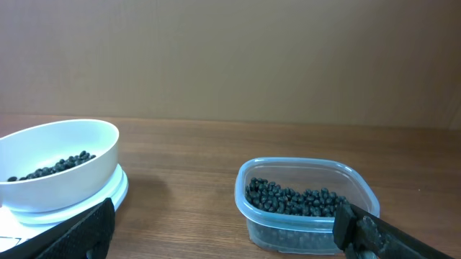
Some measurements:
Shift needed to aim at the scale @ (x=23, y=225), excluding any forward motion?
[1] 0.254 m to the left; 0.157 m down [2] 0.254 m to the right; 0.157 m down [3] 0.254 m to the left; 0.157 m up [4] 0.254 m to the right; 0.157 m up
[1] 0.254 m to the left; 0.157 m down

How much lateral travel brings the tool tip in line with the bowl @ (x=34, y=147)?
[1] 0.299 m to the left [2] 0.299 m to the right
[1] 0.299 m to the left

With 0.095 m more along my pointing direction, would I still be short of the scale?
[1] Yes [2] No
[1] Yes

How far must the end effector move forward until its tips are level with the bowl @ (x=34, y=147)?
[1] 0.585 m [2] 0.372 m [3] 0.236 m [4] 0.920 m
[3] 0.236 m

